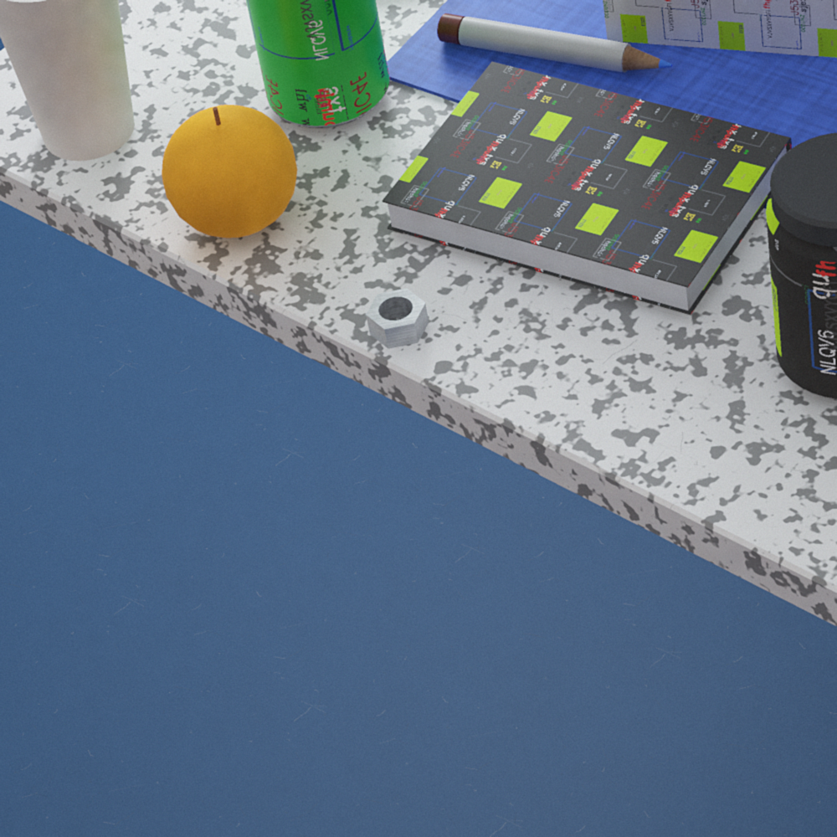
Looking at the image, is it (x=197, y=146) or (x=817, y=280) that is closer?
(x=817, y=280)

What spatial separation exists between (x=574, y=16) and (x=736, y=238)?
204mm

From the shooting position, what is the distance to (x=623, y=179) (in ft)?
5.23

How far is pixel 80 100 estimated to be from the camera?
166.0cm

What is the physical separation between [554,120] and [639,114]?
43mm

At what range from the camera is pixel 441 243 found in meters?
1.61

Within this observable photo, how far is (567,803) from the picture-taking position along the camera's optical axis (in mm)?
2185

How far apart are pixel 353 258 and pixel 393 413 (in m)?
0.86

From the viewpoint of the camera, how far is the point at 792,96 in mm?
1651

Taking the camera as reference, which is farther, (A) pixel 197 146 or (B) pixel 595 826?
(B) pixel 595 826

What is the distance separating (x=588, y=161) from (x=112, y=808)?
0.80 m

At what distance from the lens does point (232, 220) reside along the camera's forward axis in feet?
5.25

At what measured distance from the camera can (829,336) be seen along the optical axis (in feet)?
4.80

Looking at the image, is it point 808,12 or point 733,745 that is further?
point 733,745

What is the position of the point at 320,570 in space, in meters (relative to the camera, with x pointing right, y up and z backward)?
(-0.073, -0.112, -2.367)

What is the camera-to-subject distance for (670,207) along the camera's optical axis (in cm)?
157.5

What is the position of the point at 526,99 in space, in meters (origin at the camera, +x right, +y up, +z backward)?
(0.055, 0.164, -1.647)
